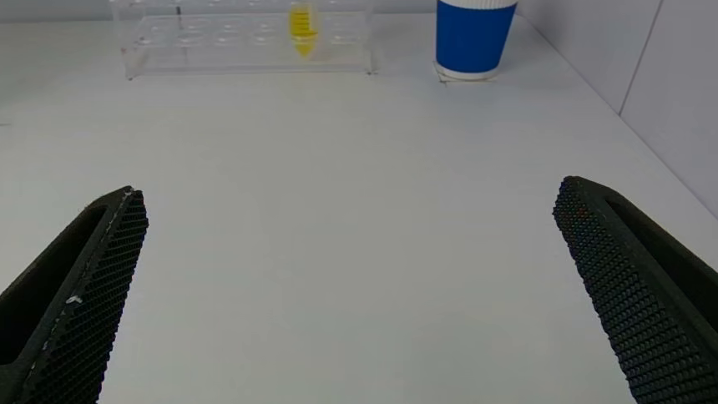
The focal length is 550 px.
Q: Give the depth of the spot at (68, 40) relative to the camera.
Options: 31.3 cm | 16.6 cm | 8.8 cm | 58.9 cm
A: 58.9 cm
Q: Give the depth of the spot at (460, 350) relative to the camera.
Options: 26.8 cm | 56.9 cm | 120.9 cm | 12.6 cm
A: 26.8 cm
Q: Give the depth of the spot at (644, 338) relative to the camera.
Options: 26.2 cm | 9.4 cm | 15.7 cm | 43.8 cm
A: 9.4 cm
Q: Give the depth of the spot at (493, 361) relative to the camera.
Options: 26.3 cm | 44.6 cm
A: 26.3 cm
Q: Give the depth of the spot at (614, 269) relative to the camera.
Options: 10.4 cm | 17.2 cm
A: 10.4 cm
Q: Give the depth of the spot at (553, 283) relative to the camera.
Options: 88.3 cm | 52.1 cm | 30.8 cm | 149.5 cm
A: 30.8 cm
